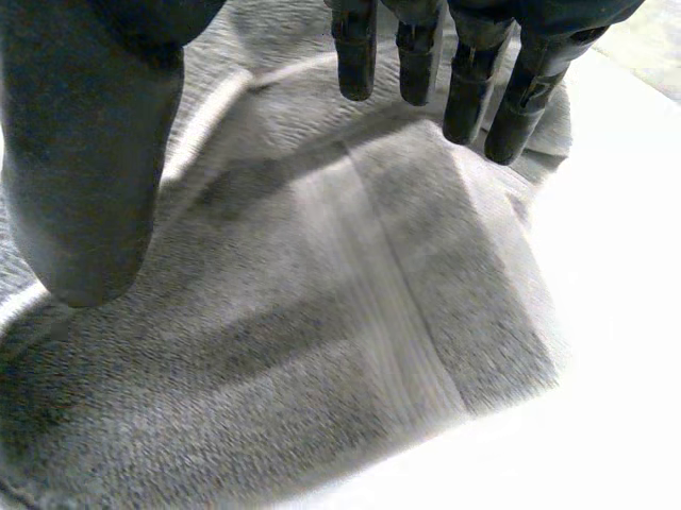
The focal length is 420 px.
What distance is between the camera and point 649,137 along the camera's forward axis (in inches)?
18.44

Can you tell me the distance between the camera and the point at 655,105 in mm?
551

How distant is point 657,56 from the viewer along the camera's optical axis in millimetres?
607

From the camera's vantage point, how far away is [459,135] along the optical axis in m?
0.153

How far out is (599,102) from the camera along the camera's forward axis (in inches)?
19.81

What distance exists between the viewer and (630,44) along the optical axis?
2.069 ft

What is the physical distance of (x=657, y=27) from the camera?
600mm

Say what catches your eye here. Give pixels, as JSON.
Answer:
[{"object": "towel", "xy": [351, 320]}]

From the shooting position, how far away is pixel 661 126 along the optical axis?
0.501 meters

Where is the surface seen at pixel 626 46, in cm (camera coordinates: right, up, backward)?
(44.4, 31.6, -63.8)
